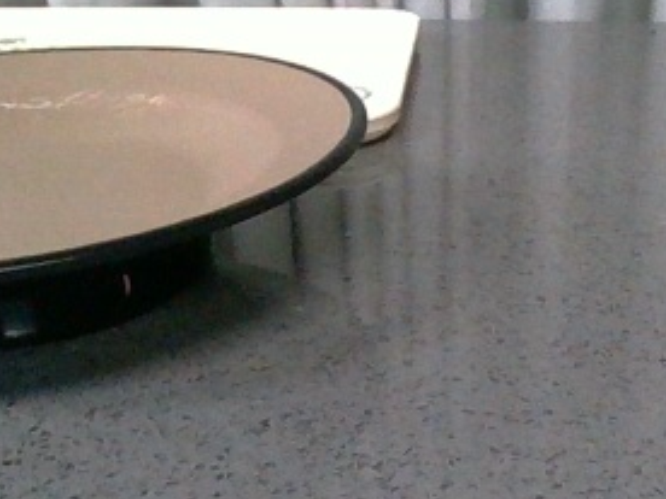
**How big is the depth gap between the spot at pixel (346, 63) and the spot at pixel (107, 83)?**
6.6 in

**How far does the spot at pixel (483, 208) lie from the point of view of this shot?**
14.9 in

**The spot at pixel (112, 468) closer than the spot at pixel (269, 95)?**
yes

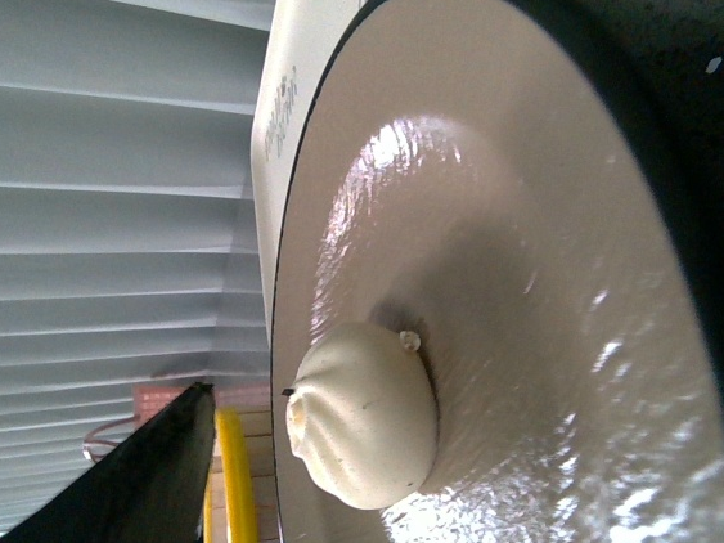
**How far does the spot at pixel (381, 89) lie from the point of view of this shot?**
5.6 in

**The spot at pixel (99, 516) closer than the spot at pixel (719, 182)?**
yes

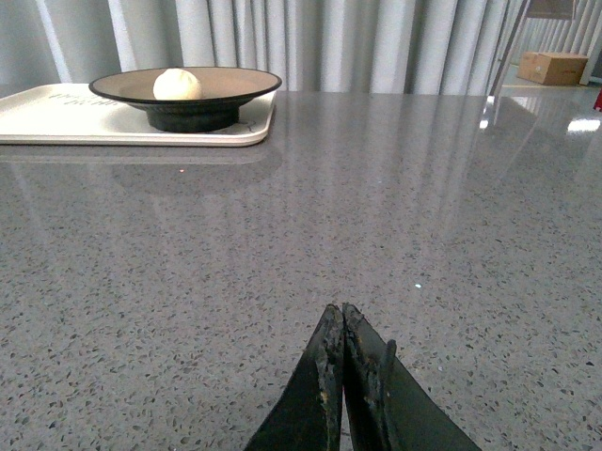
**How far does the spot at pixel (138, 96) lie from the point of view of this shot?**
17.2 in

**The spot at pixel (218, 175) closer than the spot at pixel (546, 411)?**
no

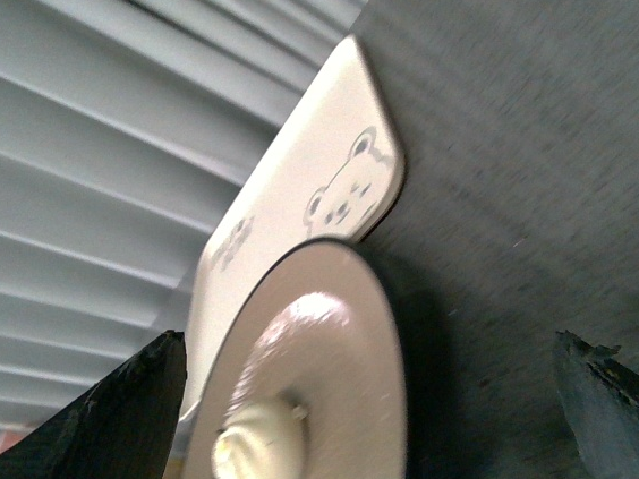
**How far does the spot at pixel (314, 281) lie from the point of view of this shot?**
10.1 in

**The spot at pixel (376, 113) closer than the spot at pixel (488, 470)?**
no

